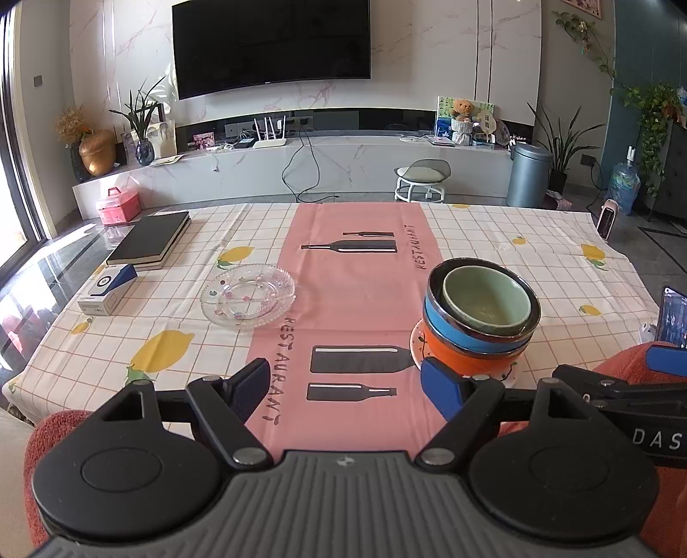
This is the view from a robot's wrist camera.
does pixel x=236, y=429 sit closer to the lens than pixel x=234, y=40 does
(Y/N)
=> Y
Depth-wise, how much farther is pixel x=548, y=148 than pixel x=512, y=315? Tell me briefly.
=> 1521 mm.
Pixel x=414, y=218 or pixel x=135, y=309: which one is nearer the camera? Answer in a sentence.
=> Pixel x=135, y=309 is closer.
